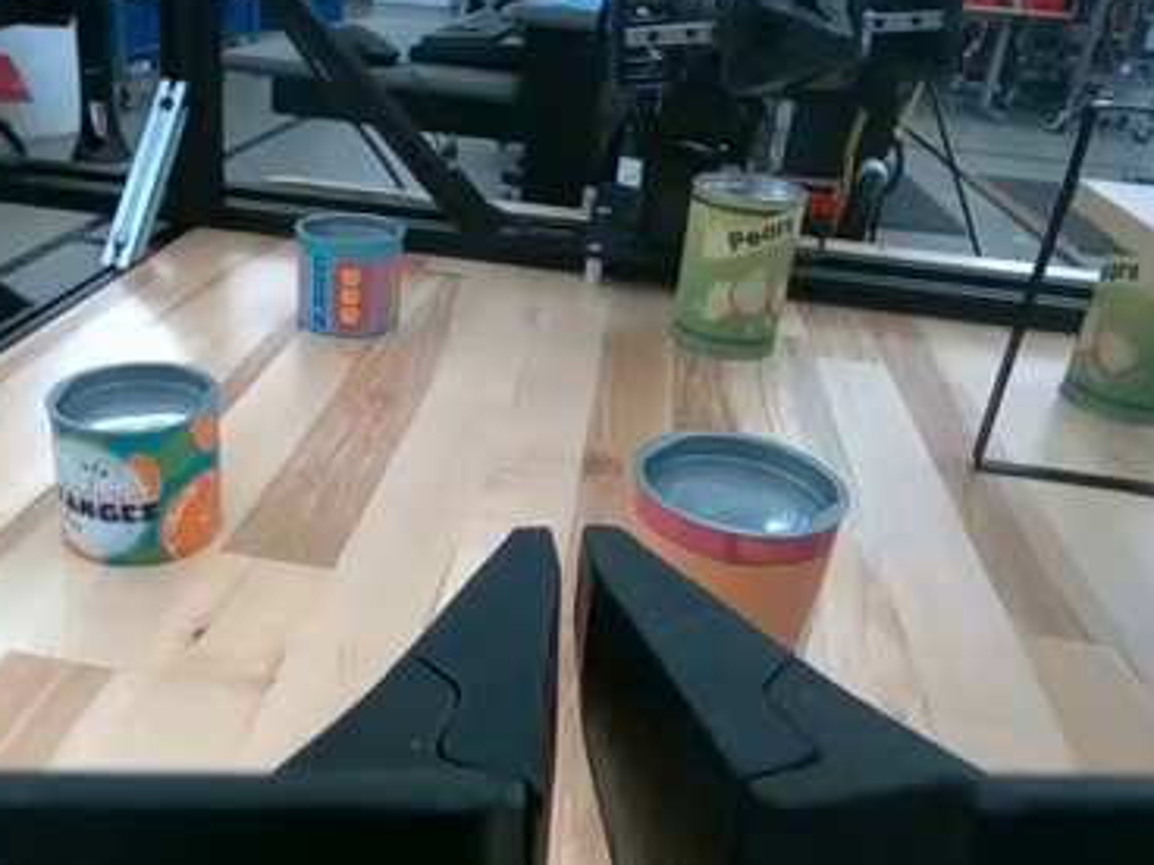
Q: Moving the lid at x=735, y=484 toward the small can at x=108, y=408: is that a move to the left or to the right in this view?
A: left
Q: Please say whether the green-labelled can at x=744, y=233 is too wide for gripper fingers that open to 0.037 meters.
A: yes
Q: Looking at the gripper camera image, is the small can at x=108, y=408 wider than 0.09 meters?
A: no
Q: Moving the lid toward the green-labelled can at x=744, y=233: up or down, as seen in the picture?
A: up
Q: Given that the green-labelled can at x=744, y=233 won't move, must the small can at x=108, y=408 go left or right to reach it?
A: right
